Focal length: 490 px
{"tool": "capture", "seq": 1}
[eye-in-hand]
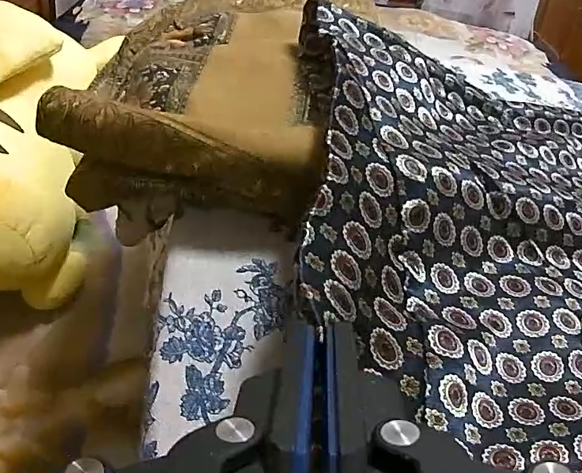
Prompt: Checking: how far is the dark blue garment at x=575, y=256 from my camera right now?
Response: From where the picture was taken, the dark blue garment at x=575, y=256 is about 233 mm away.

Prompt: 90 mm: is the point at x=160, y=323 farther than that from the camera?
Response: Yes

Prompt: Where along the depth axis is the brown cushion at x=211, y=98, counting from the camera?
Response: The scene depth at the brown cushion at x=211, y=98 is 240 mm.

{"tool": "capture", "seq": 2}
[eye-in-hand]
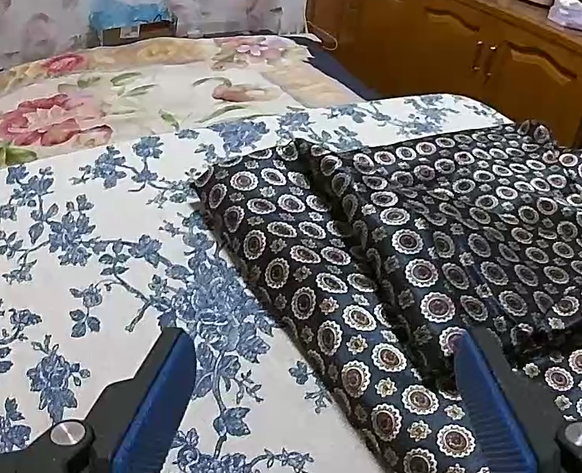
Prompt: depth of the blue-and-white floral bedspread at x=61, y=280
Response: The camera sees the blue-and-white floral bedspread at x=61, y=280 at a depth of 244 mm.

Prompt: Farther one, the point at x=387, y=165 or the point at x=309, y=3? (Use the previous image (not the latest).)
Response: Comparing how far the point at x=387, y=165 and the point at x=309, y=3 are from the camera, the farther is the point at x=309, y=3.

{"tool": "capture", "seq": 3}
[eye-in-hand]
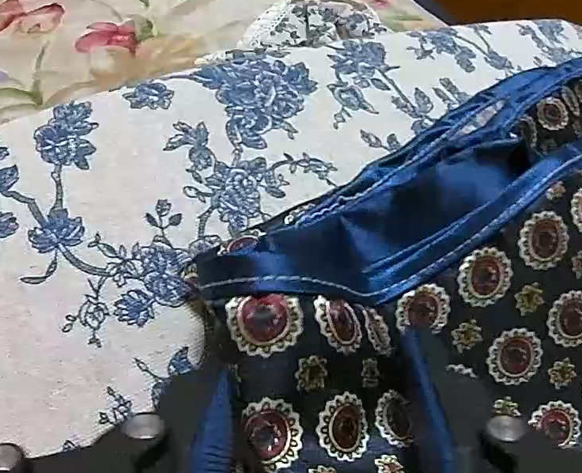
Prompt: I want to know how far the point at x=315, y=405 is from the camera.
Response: Measured from the camera, the point at x=315, y=405 is 105 mm away.

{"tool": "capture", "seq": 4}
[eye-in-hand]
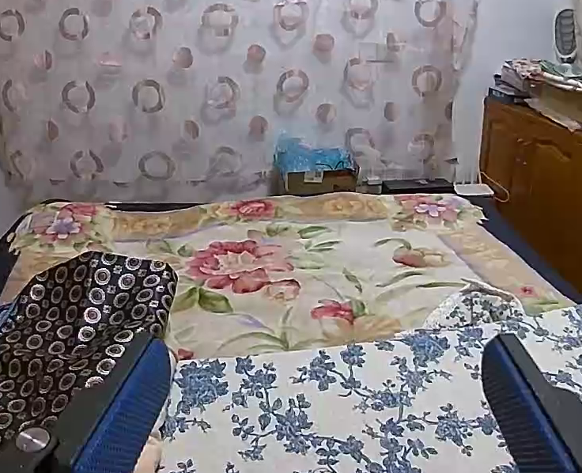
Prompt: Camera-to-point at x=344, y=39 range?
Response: The distance between the lens and the point at x=344, y=39 is 1913 mm.

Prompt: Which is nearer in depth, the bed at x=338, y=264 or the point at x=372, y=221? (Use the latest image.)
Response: In the comparison between the bed at x=338, y=264 and the point at x=372, y=221, the closer to the camera is the bed at x=338, y=264.

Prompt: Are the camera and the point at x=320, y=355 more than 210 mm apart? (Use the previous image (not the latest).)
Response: No

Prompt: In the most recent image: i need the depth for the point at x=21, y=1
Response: As far as I can tell, the point at x=21, y=1 is 1674 mm from the camera.

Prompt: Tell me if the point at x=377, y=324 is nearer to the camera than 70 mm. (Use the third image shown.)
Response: No

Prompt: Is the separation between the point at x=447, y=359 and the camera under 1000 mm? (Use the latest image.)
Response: Yes

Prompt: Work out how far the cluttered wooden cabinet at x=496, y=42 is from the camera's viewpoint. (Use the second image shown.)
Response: Relative to the camera, the cluttered wooden cabinet at x=496, y=42 sits at a depth of 1267 mm.

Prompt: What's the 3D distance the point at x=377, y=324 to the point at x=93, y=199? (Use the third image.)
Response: Between the point at x=377, y=324 and the point at x=93, y=199, the distance is 92 mm.

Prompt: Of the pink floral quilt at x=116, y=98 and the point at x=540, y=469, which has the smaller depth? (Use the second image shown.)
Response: Of the pink floral quilt at x=116, y=98 and the point at x=540, y=469, the one in front from the camera's view is the point at x=540, y=469.

